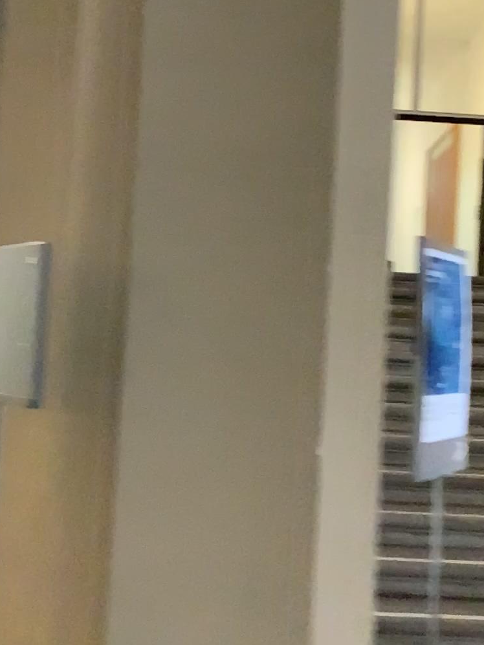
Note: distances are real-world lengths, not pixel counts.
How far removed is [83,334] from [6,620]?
90 cm

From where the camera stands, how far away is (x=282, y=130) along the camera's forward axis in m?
2.74

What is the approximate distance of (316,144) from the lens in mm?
2736

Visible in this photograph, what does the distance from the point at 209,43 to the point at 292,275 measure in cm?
66

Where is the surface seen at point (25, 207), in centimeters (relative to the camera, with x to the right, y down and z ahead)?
(-65, -34, 312)

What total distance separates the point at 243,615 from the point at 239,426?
1.58 feet

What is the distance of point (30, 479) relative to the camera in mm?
3078

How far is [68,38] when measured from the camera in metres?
3.10

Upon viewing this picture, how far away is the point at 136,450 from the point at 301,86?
1.06 meters

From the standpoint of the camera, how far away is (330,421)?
9.07 ft

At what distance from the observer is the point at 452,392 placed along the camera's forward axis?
3.30 m

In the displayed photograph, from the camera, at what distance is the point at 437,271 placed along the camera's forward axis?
3.22 metres

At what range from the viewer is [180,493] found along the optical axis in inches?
107

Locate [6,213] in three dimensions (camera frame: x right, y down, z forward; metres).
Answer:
(-0.71, -0.33, 3.16)

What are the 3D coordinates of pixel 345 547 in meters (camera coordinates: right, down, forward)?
(0.28, 0.60, 2.81)

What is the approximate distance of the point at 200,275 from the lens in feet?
8.94
